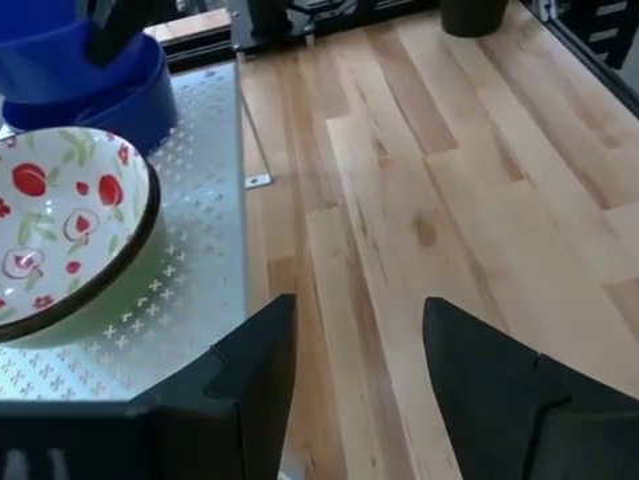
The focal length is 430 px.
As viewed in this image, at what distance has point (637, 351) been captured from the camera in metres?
0.306

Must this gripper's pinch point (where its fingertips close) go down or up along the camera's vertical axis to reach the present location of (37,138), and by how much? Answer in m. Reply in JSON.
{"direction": "up", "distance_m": 0.075}

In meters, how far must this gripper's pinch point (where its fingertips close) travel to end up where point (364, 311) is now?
0.263

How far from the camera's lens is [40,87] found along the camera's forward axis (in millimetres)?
269

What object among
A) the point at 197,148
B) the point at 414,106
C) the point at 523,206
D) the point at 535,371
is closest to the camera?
the point at 535,371

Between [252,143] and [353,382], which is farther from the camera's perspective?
[252,143]

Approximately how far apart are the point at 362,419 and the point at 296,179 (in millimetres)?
266

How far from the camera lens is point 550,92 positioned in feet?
1.613

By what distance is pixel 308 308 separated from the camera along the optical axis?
1.246ft

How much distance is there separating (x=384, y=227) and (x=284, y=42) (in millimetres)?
396

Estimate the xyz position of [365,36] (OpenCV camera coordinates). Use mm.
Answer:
(69, -303, 643)

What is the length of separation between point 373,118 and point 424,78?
0.097m

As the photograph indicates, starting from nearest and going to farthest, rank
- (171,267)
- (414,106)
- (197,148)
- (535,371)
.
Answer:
(535,371) < (171,267) < (197,148) < (414,106)

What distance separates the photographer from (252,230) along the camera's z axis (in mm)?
449

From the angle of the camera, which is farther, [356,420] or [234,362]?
[356,420]

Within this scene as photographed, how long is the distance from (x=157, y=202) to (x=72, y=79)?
0.422ft

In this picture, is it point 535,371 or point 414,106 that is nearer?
point 535,371

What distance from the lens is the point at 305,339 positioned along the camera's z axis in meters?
0.362

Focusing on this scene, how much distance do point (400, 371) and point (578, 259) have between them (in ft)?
0.595

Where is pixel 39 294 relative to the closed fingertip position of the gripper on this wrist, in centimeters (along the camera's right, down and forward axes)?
(-15.9, 0.8, 11.7)

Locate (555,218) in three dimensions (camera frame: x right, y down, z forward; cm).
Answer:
(21.6, -2.0, 38.7)

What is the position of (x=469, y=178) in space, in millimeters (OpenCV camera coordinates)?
(152, -63, 436)

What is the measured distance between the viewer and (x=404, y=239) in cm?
40.6

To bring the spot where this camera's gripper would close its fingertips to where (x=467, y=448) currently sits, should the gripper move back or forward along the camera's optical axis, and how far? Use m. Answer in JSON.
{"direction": "back", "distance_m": 0.028}

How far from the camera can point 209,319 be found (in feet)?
0.746

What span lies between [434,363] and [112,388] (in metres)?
0.180

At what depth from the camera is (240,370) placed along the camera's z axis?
2.61 inches
